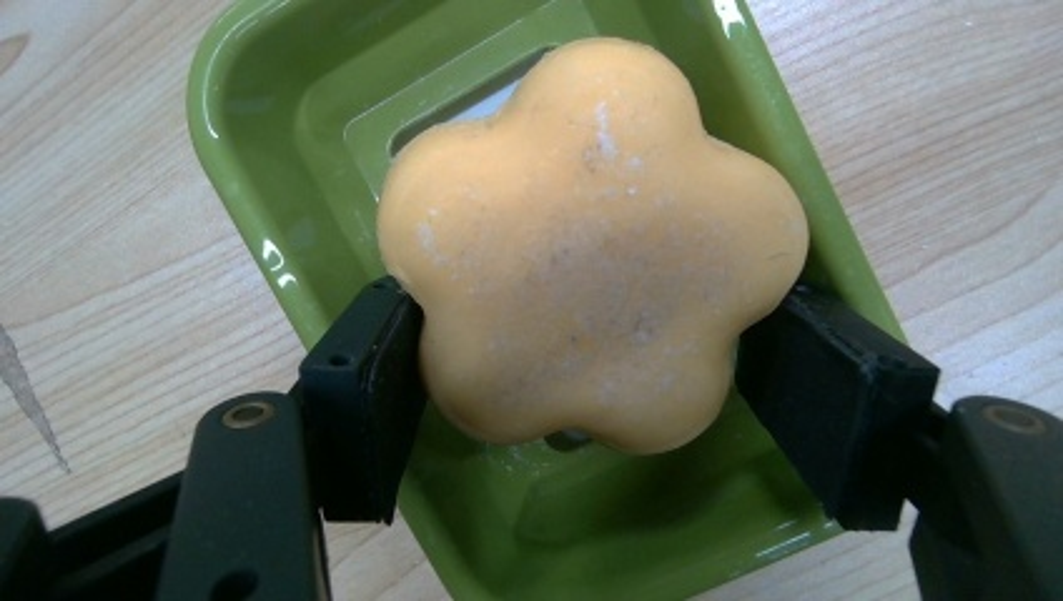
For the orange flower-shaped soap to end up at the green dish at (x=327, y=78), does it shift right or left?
Left.
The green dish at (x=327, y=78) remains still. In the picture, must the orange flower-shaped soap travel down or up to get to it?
Up.
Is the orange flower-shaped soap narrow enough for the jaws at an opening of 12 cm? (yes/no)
Yes.
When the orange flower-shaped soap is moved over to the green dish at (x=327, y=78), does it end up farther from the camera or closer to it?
Farther.
